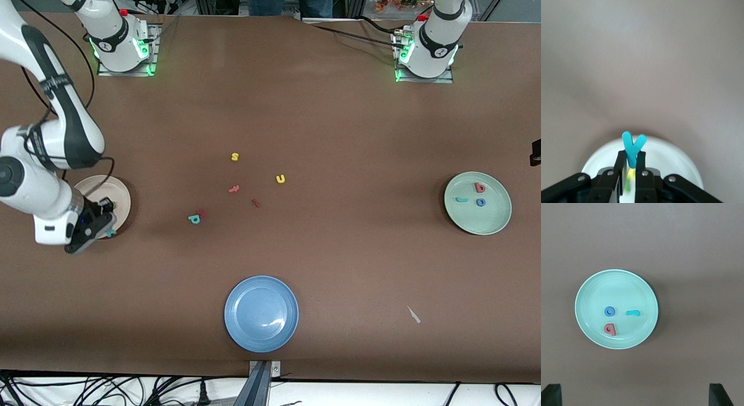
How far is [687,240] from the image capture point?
0.565 meters

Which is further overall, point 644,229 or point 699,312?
point 699,312

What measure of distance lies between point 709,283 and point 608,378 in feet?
1.183

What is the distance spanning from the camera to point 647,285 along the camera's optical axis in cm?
57.4

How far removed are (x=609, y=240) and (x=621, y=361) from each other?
1.015 feet

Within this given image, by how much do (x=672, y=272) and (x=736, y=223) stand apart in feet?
0.586

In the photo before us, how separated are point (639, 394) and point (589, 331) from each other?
222mm

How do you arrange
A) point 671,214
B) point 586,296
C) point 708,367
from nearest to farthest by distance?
1. point 671,214
2. point 586,296
3. point 708,367

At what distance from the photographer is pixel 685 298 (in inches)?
23.70

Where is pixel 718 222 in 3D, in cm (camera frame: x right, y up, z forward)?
(17.2, 18.6, 54.8)

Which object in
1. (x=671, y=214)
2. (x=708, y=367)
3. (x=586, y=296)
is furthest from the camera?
(x=708, y=367)

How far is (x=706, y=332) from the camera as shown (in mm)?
621

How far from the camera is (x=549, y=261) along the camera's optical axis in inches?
23.66

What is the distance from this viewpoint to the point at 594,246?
583 millimetres

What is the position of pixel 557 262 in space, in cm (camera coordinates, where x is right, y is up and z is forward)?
(-20.3, 10.1, 60.1)

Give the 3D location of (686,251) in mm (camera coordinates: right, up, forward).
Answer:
(102, 123, 572)

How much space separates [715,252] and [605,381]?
1.426 ft

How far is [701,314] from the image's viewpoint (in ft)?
2.001

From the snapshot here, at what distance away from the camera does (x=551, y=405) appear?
5.51 inches

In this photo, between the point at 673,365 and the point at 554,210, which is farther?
the point at 673,365

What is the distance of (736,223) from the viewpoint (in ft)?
1.791

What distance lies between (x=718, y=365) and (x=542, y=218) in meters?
0.559

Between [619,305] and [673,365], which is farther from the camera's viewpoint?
[673,365]
